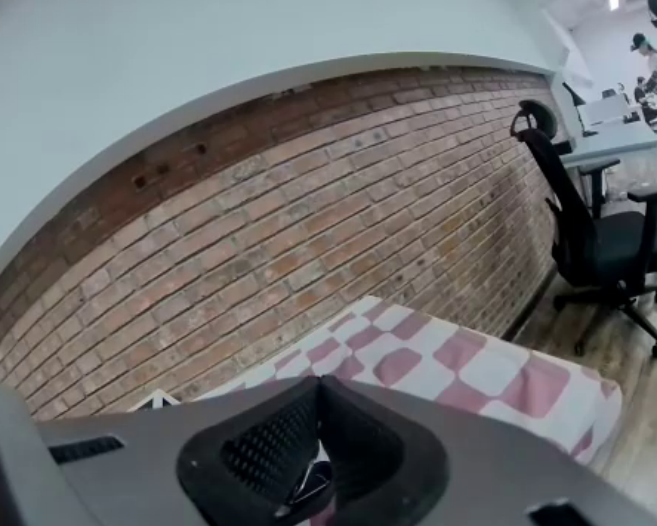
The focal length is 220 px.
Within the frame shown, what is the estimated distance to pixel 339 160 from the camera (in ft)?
2.182

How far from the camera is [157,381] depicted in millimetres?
512

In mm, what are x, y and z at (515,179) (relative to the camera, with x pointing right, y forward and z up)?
(1024, 980, 464)

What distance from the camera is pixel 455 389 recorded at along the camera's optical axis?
256 mm

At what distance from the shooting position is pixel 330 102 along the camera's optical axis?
650 millimetres

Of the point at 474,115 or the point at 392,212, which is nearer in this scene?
the point at 392,212

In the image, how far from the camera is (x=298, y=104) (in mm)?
618

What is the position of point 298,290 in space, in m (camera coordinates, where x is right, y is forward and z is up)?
(-0.087, 0.636, -0.079)

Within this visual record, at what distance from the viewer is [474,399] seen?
0.226 metres

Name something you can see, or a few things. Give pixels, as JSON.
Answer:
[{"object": "black office chair", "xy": [598, 241]}]

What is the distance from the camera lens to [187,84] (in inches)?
15.60

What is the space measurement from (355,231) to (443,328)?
398mm

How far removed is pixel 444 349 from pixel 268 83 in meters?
0.732

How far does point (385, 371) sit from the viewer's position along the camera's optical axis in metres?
0.358

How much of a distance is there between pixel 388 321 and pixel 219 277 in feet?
1.475

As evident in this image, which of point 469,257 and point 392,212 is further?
point 469,257

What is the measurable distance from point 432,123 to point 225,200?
0.838 meters

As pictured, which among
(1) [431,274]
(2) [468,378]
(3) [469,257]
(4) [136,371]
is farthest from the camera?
(3) [469,257]
